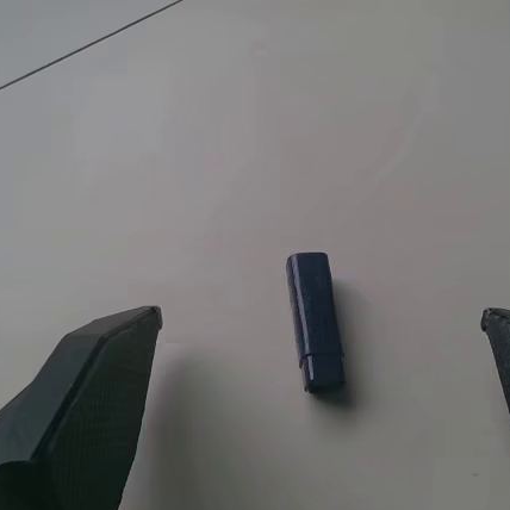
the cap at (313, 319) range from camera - 0.106 metres
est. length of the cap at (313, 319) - 0.033 metres
